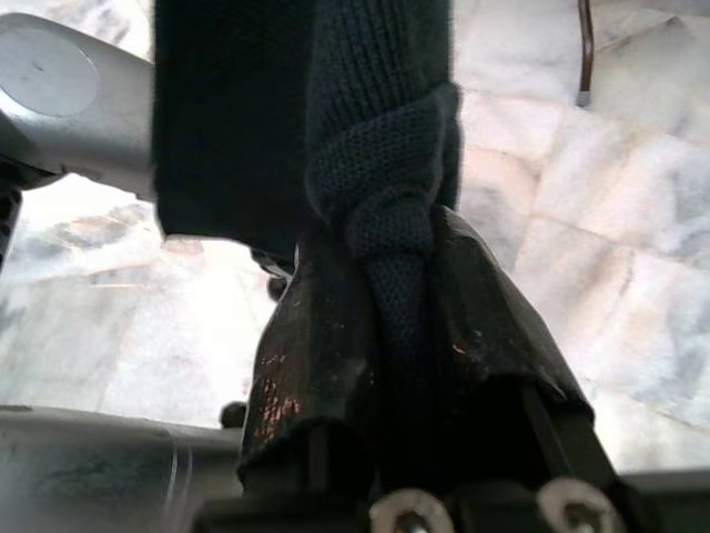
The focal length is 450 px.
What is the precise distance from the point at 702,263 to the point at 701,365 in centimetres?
18.2

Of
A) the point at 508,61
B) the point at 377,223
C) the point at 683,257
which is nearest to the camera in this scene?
the point at 377,223

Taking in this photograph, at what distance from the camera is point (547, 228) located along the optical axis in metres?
0.849

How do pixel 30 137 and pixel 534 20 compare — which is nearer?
pixel 30 137

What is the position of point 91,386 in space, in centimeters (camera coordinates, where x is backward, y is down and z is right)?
(-83.6, 23.5, -49.5)

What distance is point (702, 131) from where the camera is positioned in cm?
87.3

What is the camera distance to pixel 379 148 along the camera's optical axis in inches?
2.68

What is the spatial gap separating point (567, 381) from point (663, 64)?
1.140m

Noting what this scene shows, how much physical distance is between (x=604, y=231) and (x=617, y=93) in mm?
313

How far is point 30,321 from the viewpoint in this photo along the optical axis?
893mm

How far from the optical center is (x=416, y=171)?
6.7 cm

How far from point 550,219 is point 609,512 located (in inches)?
34.41

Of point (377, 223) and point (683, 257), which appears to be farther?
point (683, 257)

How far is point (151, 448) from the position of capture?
0.259m

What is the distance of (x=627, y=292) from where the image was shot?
791 millimetres

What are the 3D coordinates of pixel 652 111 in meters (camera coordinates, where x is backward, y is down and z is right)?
(-0.898, -0.302, 0.600)

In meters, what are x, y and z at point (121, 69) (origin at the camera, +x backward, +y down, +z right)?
(-0.252, -0.109, -0.132)

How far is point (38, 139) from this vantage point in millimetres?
237

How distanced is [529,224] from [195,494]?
2.514 feet

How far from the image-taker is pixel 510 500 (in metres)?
0.058

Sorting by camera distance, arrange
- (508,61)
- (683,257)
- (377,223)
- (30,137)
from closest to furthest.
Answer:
(377,223)
(30,137)
(683,257)
(508,61)

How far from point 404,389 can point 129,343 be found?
914mm

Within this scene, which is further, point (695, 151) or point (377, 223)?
point (695, 151)
